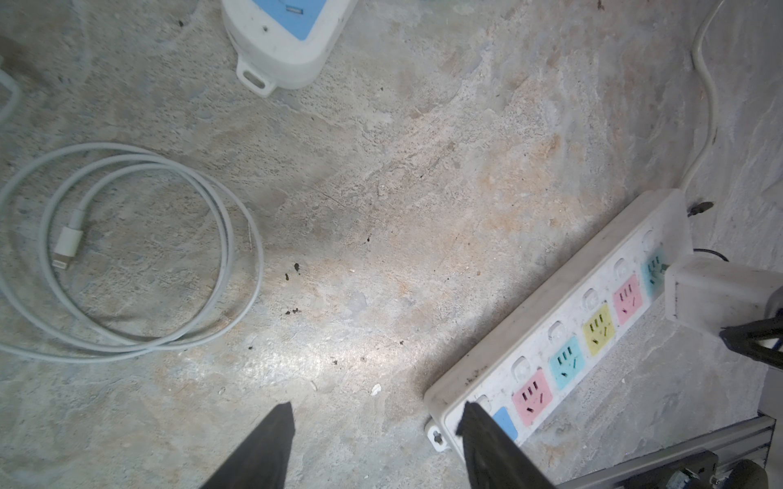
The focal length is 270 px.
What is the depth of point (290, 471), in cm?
18.5
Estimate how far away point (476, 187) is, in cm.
20.9
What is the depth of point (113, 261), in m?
0.14
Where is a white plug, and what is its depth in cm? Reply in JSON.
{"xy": [69, 238], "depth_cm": 12.7}
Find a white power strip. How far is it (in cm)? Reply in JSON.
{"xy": [536, 355], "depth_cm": 21.5}
